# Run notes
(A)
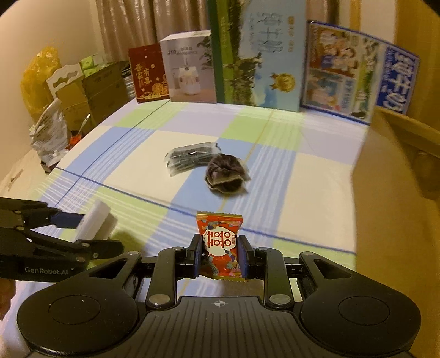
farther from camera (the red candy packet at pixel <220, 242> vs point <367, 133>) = point <367, 133>
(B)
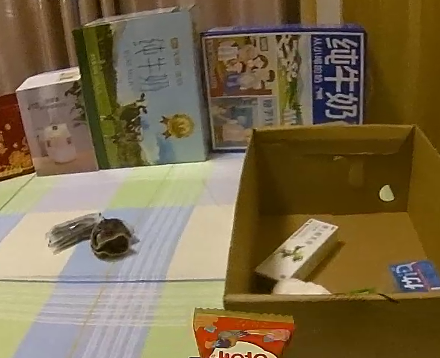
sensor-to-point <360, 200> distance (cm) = 59.0
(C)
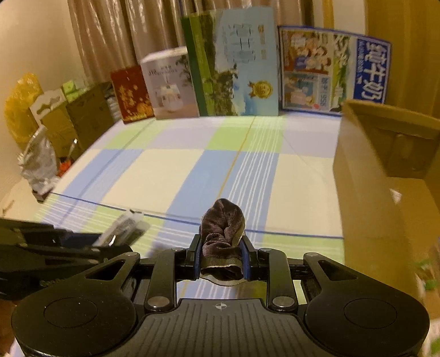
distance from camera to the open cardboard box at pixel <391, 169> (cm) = 28.2
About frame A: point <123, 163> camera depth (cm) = 35.4
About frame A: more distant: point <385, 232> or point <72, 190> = point <72, 190>
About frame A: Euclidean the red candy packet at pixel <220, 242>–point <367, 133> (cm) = 24.8
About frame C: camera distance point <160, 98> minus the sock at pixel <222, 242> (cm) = 40.5
